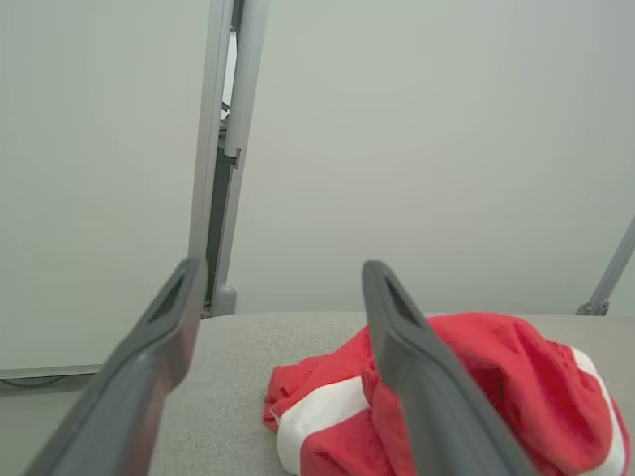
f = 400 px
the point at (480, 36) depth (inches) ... 27.3
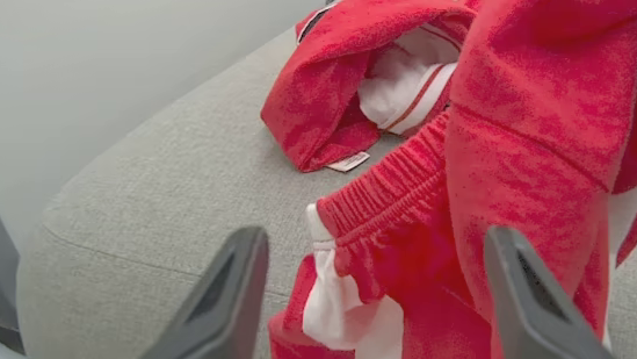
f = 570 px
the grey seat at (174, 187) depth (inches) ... 16.1
